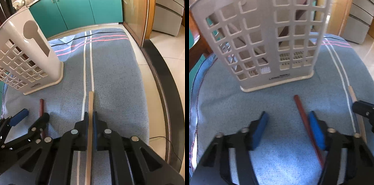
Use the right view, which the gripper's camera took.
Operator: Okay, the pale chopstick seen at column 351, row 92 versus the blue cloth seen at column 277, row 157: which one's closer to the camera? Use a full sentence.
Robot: Looking at the pale chopstick seen at column 351, row 92 and the blue cloth seen at column 277, row 157, what sits nearer the lens is the blue cloth.
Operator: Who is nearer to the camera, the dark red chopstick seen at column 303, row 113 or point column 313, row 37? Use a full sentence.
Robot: Looking at the dark red chopstick seen at column 303, row 113 and point column 313, row 37, what sits nearer the lens is point column 313, row 37.
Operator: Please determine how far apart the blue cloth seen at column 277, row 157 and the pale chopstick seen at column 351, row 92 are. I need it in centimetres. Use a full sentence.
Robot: From the blue cloth seen at column 277, row 157 to the pale chopstick seen at column 351, row 92 it is 16.9 centimetres.
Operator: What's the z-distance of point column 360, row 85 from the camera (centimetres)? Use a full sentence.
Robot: The range from the camera to point column 360, row 85 is 13.8 centimetres.
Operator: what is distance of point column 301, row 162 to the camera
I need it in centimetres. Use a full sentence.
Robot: In camera coordinates, point column 301, row 162 has a depth of 9.7 centimetres.
